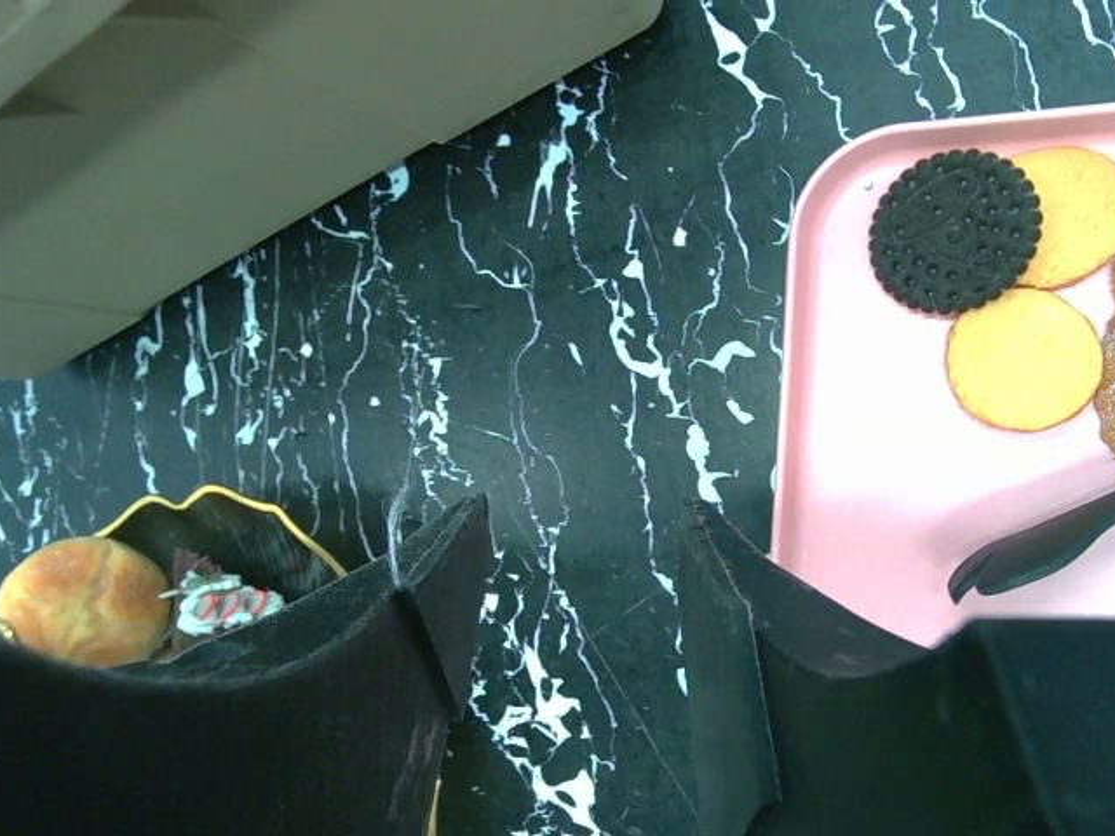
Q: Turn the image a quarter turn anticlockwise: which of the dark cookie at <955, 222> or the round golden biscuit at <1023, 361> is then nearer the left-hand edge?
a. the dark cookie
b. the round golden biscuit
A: a. the dark cookie
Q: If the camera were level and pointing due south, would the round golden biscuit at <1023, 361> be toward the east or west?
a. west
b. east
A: a. west
